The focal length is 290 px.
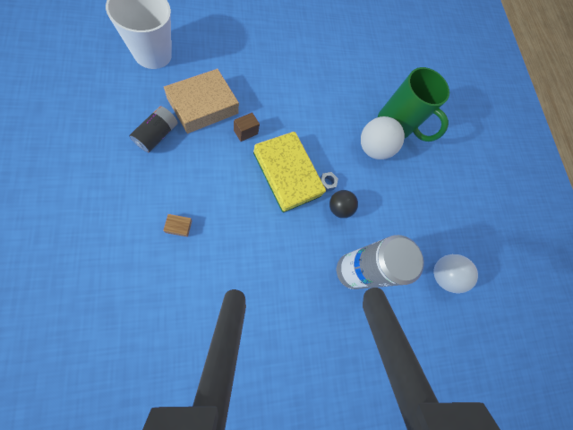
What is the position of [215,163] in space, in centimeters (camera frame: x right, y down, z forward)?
(-10.7, -7.8, 43.8)

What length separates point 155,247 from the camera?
0.389m

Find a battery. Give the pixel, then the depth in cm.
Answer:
[153,129], 40.2 cm

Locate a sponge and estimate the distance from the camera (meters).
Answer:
(288, 171), 0.429 meters

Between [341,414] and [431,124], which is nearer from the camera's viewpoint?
[341,414]

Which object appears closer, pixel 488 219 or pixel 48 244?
pixel 48 244

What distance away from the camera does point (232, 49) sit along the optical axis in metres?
0.503

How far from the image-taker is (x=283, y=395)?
1.209ft

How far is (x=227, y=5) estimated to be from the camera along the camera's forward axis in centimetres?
52.8

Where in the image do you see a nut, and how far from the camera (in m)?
[330, 177], 0.460 m

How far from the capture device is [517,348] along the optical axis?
0.448 meters

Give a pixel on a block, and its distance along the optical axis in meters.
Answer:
(177, 225), 0.389 meters

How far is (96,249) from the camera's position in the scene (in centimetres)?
37.5

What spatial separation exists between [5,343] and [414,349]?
20.12 inches

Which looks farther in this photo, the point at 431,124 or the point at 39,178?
the point at 431,124

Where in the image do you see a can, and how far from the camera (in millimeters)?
(381, 264), 302 millimeters

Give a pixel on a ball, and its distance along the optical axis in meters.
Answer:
[344, 203], 0.415 meters

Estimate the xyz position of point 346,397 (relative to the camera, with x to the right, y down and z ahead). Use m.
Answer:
(0.078, 0.239, 0.382)

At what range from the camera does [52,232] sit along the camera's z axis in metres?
0.371

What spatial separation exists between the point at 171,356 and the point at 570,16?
9.509 feet

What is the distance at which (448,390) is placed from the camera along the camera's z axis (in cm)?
41.0

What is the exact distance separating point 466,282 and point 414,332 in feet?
0.333

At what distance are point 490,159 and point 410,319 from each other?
0.344 m
